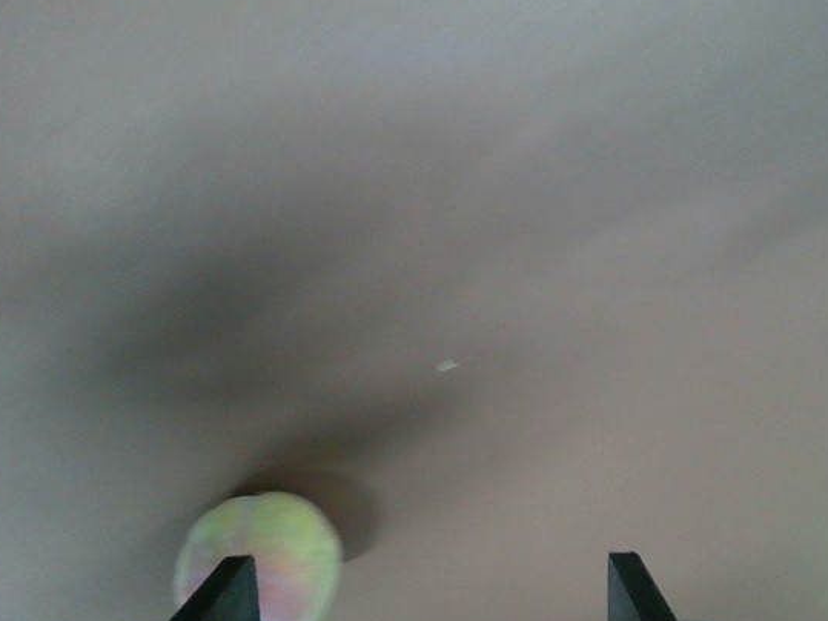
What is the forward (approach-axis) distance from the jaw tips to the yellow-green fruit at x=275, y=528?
12.5 centimeters or so.

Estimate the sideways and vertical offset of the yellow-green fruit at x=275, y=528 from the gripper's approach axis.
It's 8.5 centimeters to the left and 4.4 centimeters down in the gripper's frame.

